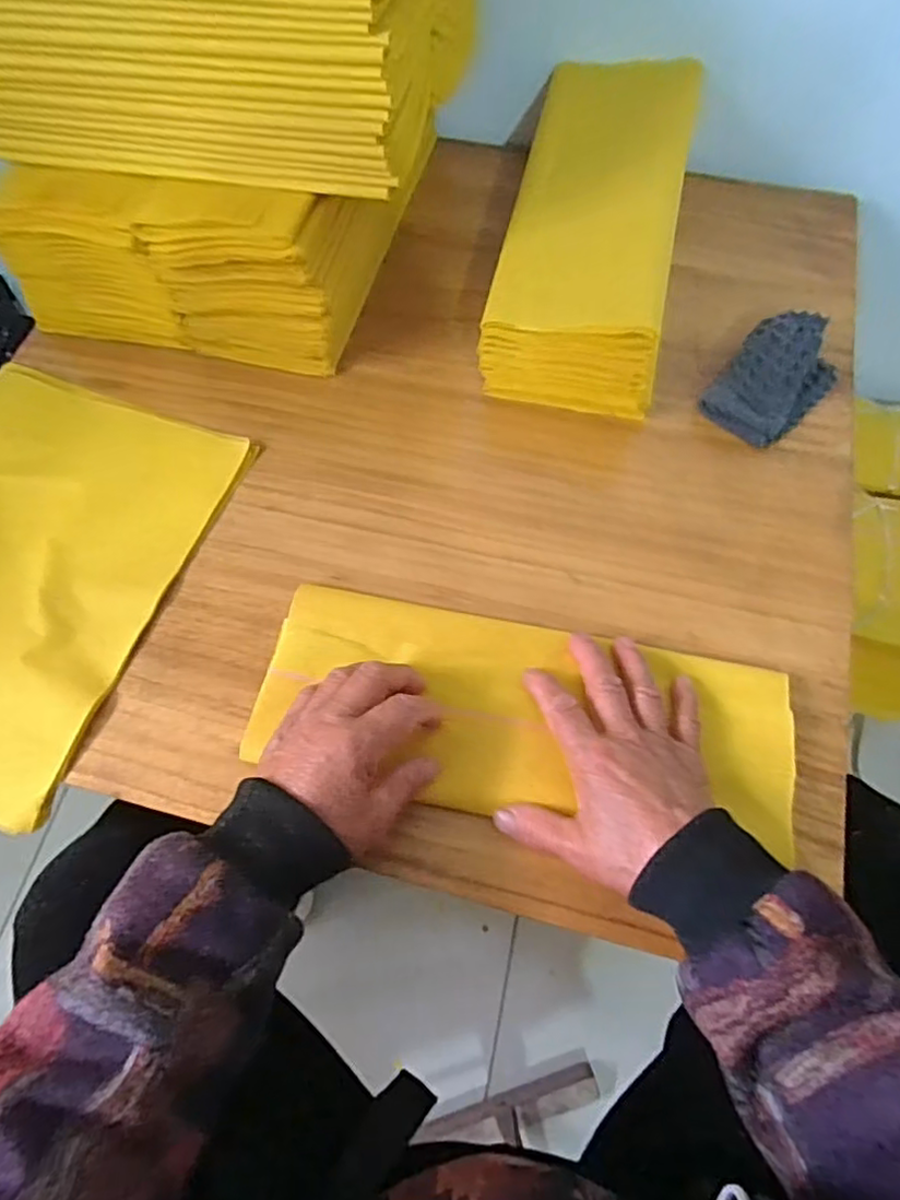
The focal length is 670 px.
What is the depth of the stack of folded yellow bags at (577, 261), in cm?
53.8
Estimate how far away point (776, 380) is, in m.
0.50
